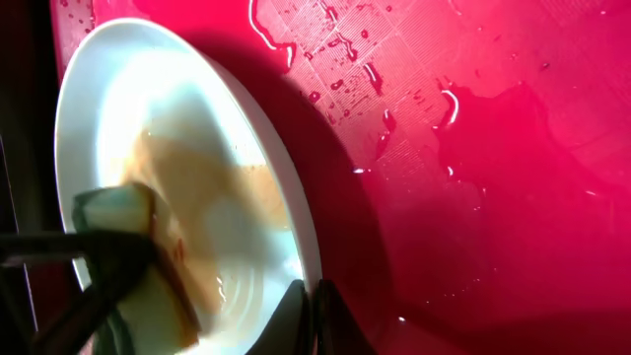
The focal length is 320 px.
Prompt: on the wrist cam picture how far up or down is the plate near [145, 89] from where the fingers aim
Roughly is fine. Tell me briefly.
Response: Nudge it 2 in up.

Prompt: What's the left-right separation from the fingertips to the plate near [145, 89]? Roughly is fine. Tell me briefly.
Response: Just about 3 in left.

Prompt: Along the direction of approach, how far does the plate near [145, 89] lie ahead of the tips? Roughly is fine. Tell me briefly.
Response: I'd say 3 in.

